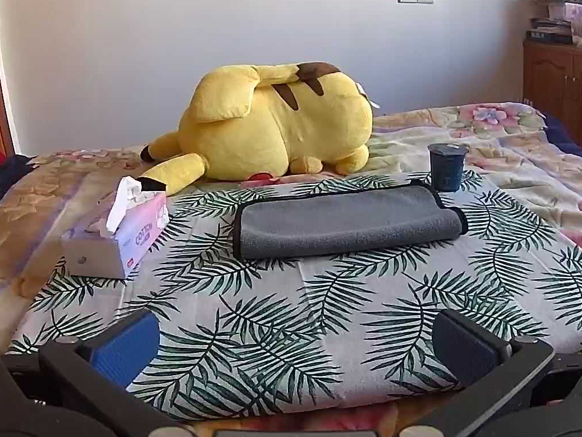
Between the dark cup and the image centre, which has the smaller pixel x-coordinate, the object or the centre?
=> the centre
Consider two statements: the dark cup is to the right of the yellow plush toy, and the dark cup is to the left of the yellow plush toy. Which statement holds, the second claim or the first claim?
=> the first claim
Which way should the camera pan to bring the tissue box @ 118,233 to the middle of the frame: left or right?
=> left
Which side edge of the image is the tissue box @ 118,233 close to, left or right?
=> left
